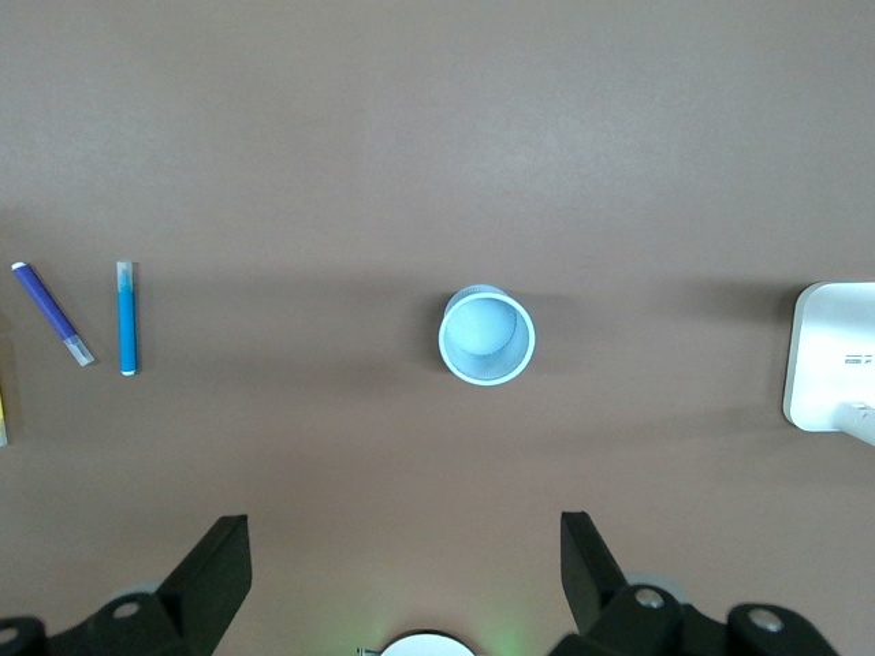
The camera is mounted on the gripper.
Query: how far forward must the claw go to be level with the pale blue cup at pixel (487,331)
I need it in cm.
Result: 42.4 centimetres
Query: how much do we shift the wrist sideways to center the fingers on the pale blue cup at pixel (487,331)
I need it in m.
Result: 0.066 metres to the right
